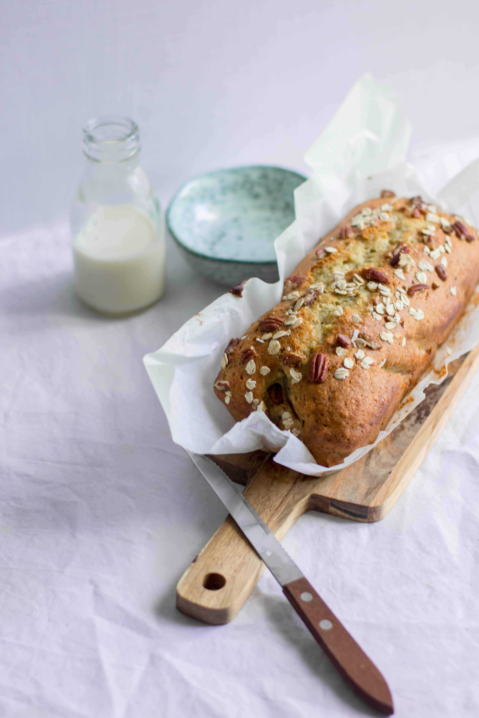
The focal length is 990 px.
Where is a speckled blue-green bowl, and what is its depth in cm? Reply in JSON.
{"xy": [234, 221], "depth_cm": 76.2}
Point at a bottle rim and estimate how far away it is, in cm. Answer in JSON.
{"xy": [110, 138], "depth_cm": 66.6}
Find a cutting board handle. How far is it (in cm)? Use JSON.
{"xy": [235, 553], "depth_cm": 53.3}
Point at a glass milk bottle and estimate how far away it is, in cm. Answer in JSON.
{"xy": [116, 223], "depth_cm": 69.6}
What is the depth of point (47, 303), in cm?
71.4
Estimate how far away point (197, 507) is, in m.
0.575
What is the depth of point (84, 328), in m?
0.695
